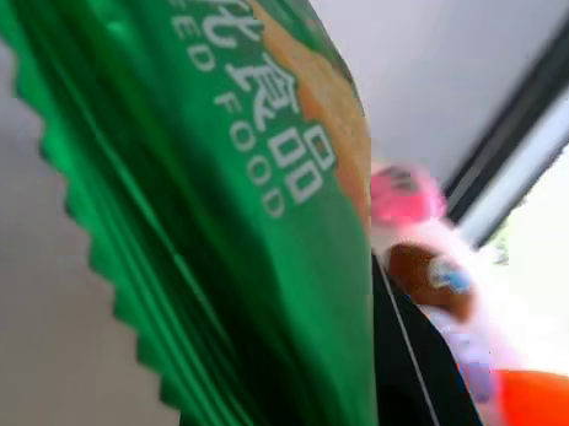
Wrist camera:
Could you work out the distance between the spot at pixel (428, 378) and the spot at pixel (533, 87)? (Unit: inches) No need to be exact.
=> 37 in.
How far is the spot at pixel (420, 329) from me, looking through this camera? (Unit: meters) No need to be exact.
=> 0.07 m.
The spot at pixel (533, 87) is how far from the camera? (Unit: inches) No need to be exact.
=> 35 in.
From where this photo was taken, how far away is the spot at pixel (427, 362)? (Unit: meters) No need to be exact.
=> 0.07 m.
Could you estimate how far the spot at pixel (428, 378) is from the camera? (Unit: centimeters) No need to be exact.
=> 7 cm.
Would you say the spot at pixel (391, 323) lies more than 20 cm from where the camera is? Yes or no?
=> No.
